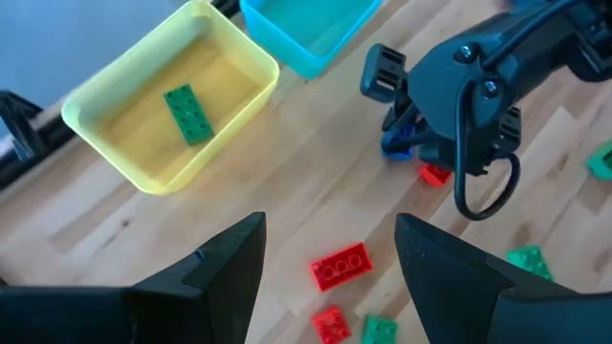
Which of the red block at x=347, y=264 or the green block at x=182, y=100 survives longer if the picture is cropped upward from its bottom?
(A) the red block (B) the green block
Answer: (B) the green block
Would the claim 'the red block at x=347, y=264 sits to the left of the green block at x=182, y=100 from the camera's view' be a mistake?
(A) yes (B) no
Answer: (A) yes
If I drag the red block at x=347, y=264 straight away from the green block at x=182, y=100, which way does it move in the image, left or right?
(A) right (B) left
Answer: (A) right
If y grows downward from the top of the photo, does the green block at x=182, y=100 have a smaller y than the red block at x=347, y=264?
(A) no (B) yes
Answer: (B) yes
